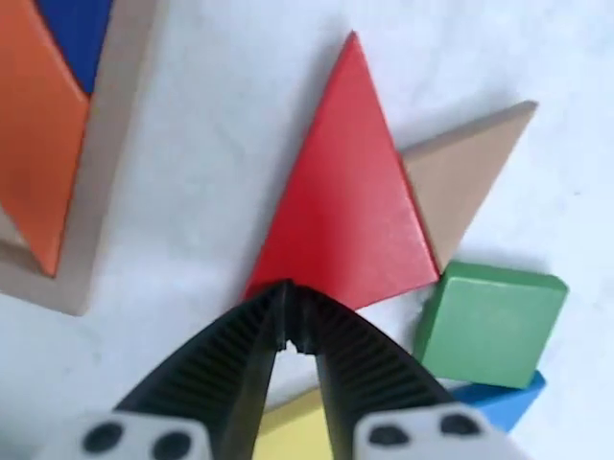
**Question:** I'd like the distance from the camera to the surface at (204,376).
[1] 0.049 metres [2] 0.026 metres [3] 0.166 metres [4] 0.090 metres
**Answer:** [4]

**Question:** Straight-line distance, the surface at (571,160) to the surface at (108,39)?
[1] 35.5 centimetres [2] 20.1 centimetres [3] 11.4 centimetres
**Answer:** [3]

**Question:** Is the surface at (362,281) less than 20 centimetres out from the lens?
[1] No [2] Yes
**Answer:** [2]

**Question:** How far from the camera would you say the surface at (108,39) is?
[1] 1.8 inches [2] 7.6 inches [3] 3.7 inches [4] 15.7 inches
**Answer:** [3]

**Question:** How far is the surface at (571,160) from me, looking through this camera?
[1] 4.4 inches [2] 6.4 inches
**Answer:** [1]

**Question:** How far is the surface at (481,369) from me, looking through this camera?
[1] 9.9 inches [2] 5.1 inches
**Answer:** [2]

